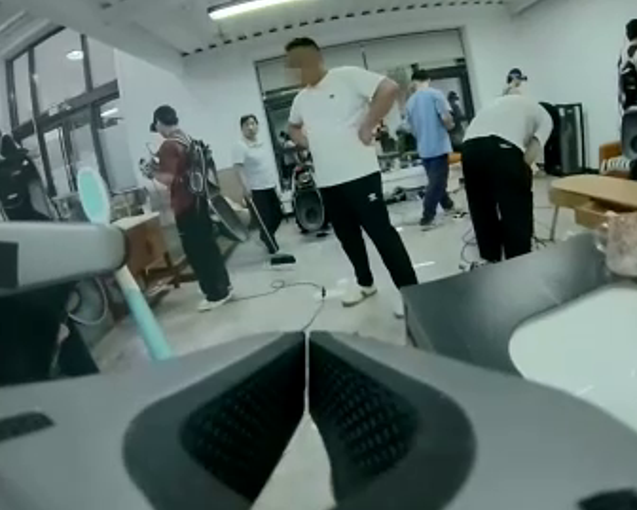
1. depth check: the point at column 455, row 74 vs the point at column 50, row 228, which is farther
That's the point at column 455, row 74.
2. Can you tell how far the point at column 93, row 245 is from the camera? I need it in m.
The point at column 93, row 245 sits about 0.11 m away.
3. What's the distance from my viewpoint to the point at column 207, row 103? I need it in m.
It's about 3.81 m away.
4. How far is the point at column 402, row 330 from where the picture was taken? I need it in m.
Depth: 1.57 m.
5. What's the depth to the point at column 569, row 184? I need it in m.
1.70 m, roughly.
6. Is the point at column 336, row 296 in excess of 5 m from the lens?
no
7. Checking: how far is the point at column 569, row 184 from the point at column 455, row 74? I need it in m.
It's about 3.26 m.
8. Q: distance between the point at column 207, row 103 and the point at column 336, row 296? I need it in m.
The distance is about 3.64 m.
